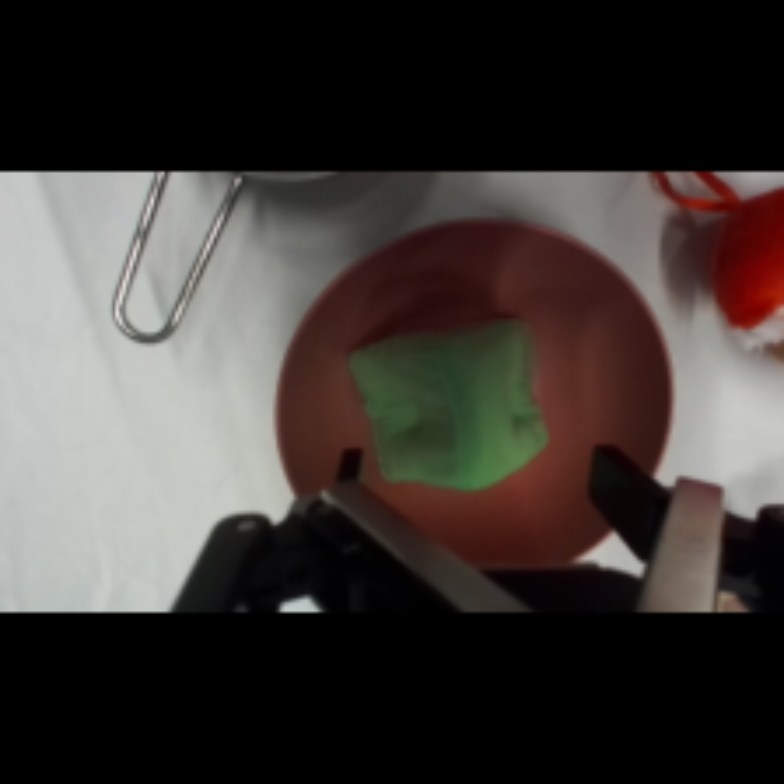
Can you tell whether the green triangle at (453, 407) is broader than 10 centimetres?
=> No.
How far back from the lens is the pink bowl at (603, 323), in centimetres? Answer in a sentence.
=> In camera coordinates, the pink bowl at (603, 323) has a depth of 19.5 centimetres.
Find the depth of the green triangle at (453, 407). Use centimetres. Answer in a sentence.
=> Measured from the camera, the green triangle at (453, 407) is 20.5 centimetres away.
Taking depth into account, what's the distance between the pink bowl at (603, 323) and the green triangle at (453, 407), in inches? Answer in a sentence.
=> Between the pink bowl at (603, 323) and the green triangle at (453, 407), the distance is 3.1 inches.
